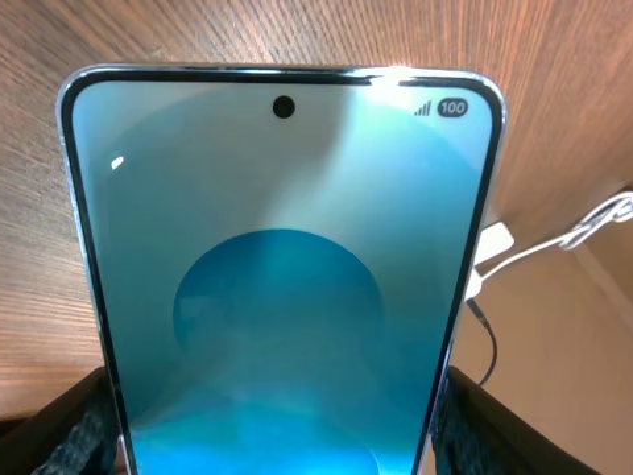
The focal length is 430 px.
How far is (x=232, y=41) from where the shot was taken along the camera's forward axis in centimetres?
13.4

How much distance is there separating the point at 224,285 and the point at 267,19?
0.314 feet

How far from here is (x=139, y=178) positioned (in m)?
0.068

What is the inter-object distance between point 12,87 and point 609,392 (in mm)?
947

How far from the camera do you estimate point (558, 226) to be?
2.271ft

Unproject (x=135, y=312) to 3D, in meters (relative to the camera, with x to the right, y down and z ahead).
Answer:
(-0.034, 0.014, 0.078)

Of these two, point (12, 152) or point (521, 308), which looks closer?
point (12, 152)

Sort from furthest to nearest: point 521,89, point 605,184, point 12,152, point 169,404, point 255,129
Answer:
point 605,184
point 521,89
point 12,152
point 169,404
point 255,129

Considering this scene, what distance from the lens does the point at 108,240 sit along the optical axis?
72 mm

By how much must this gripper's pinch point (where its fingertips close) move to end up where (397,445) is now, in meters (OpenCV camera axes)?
(0.027, 0.012, 0.001)

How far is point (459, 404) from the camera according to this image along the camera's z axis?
0.082 metres

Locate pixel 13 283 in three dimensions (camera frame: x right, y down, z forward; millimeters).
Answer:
(-146, 22, 193)

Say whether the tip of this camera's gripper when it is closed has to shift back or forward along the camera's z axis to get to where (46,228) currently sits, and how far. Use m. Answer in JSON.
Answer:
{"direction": "forward", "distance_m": 0.076}

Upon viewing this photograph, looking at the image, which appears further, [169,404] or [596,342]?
[596,342]

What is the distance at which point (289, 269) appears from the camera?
7.6 cm

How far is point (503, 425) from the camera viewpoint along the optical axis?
70mm

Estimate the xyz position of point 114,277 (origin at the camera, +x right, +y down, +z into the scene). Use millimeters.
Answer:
(-37, 7, 75)

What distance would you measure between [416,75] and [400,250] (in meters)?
0.029

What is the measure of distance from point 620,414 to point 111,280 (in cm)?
93.7

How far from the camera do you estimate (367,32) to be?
0.157m

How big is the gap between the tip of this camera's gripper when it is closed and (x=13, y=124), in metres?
0.112

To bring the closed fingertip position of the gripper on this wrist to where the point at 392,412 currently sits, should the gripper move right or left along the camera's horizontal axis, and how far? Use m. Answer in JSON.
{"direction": "right", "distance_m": 0.025}

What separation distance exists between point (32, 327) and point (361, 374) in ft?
0.776

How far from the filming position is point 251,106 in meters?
0.065

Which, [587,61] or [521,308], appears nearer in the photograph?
[587,61]

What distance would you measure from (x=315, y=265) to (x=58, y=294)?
20.2cm

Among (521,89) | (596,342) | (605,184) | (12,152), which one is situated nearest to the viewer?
(12,152)
